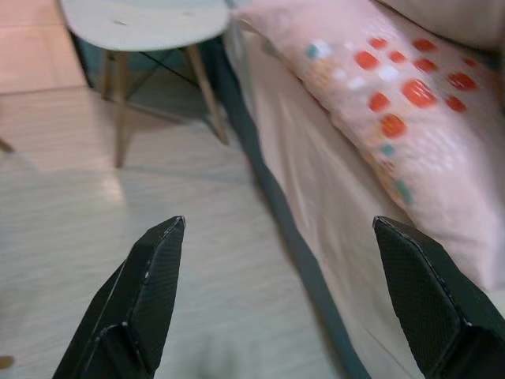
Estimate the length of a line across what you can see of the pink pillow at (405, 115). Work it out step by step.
Actual size ≈ 18.5 cm
Opposite edges: (362, 154), (472, 58)
Apparent size = √((472 − 362)² + (154 − 58)²) = 146 px
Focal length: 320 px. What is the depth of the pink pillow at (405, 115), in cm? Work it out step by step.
Distance from the camera = focal length × actual size / apparent size = 320 × 18.5 / 146 = 40.5 cm
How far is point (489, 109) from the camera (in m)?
0.370
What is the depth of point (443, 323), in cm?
7.2
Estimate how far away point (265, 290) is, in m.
0.804
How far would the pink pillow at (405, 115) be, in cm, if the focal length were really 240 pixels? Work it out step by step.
Distance from the camera = focal length × actual size / apparent size = 240 × 18.5 / 146 = 30.4 cm
